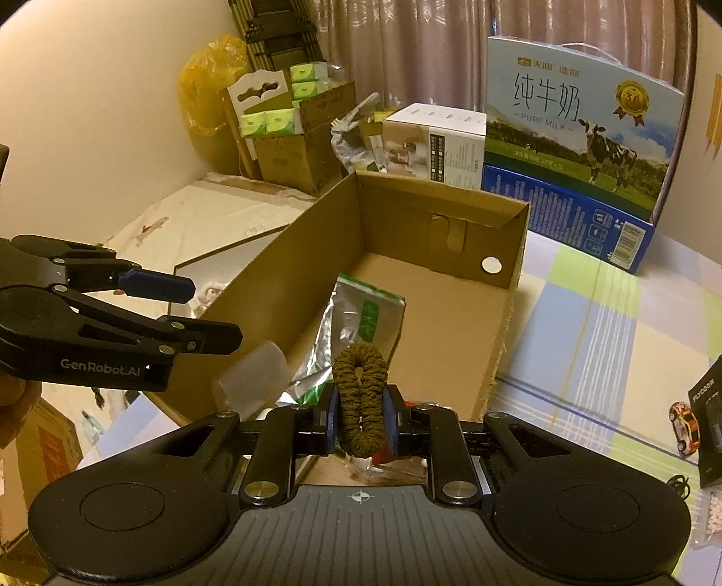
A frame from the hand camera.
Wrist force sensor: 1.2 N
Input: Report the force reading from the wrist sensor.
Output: The wrist force sensor reads 1.2 N.
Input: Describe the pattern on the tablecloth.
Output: The tablecloth has a plaid pattern of pastel blue, green, white and cream.
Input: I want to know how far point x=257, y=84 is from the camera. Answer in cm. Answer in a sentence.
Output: The z-distance from the camera to point x=257, y=84 is 118.5cm.
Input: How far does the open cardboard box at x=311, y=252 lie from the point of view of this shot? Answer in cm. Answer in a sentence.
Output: The distance from the camera to the open cardboard box at x=311, y=252 is 35.9cm.
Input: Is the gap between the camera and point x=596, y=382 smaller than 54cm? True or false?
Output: True
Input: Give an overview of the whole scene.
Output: A black gripper is positioned over an open cardboard box holding a silver and green packet and a few other items, with a second black robotic arm part at the left. The box sits on a table with a checked cloth, alongside a milk carton box and a toy car. Behind it are more boxes, a yellow plastic bag and a curtain.
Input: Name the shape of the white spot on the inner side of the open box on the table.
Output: Round, like a small oval.
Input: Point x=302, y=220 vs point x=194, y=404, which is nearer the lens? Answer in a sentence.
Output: Of point x=302, y=220 and point x=194, y=404, nearest the camera position is point x=194, y=404.
